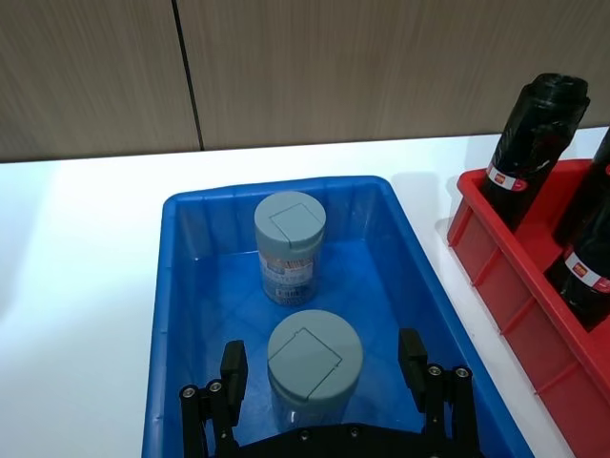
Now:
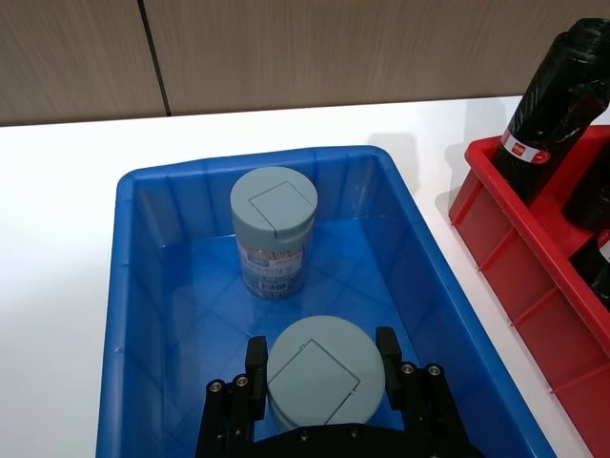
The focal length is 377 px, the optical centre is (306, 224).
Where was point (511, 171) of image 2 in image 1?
[495, 197]
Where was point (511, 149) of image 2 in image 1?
[494, 178]
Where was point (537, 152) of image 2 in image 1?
[515, 180]
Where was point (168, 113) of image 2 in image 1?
[201, 148]
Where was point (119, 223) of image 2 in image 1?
[165, 235]
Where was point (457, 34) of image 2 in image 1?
[455, 80]
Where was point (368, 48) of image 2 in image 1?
[376, 92]
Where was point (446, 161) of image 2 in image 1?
[447, 191]
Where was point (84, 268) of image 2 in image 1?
[129, 276]
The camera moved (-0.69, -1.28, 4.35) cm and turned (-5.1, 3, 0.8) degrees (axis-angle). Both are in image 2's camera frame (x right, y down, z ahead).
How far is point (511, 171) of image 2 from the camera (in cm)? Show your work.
Match in image 1: (495, 197)
Lens distortion: small
With the camera's turn undone = (495, 197) rotated by (5.1, -3, -0.8) degrees = (472, 162)
Parallax in x = 472 - 511 = -39 px
Pixels from centre = 472 - 306 = 166 px
Depth = (focal length × move right - pixels from centre × move ahead) / parallax = (377 × (-0.69) - 166 × 4.35) / (-39) = (-260.13 - 722.1) / (-39) = -982.23 / (-39) = 25.2 cm
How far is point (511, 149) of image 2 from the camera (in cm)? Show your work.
Match in image 1: (494, 178)
Lens distortion: small
With the camera's turn undone = (494, 178) rotated by (5.1, -3, -0.8) degrees = (472, 143)
Parallax in x = 472 - 511 = -39 px
Pixels from centre = 472 - 306 = 166 px
Depth = (focal length × move right - pixels from centre × move ahead) / parallax = (377 × (-0.69) - 166 × 4.35) / (-39) = (-260.13 - 722.1) / (-39) = -982.23 / (-39) = 25.2 cm
